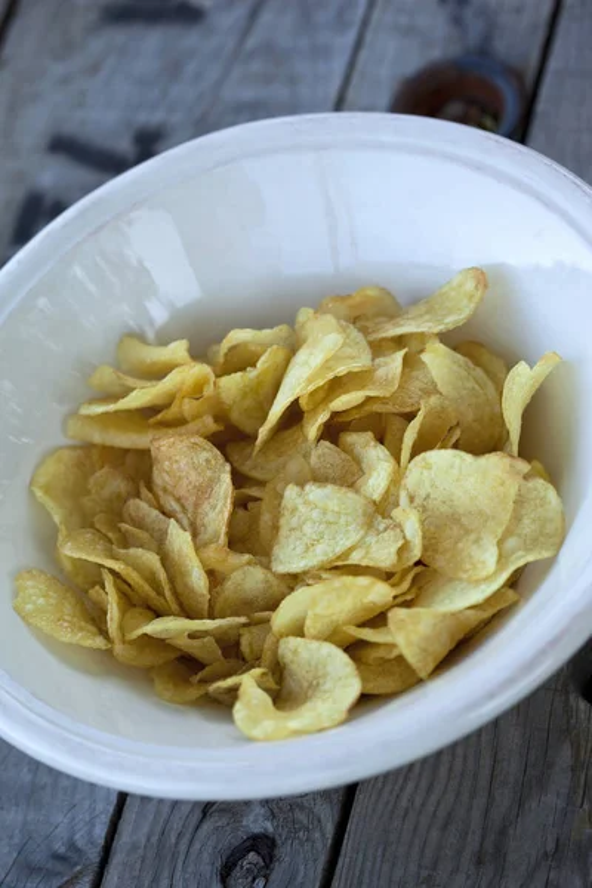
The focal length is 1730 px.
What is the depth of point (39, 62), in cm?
88.9
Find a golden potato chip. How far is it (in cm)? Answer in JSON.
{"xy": [129, 429], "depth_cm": 66.6}
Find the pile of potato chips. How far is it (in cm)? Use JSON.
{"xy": [295, 508], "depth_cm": 61.7}
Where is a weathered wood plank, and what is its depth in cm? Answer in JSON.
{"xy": [225, 842], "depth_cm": 65.2}
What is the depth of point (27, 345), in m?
0.667
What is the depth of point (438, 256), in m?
0.673
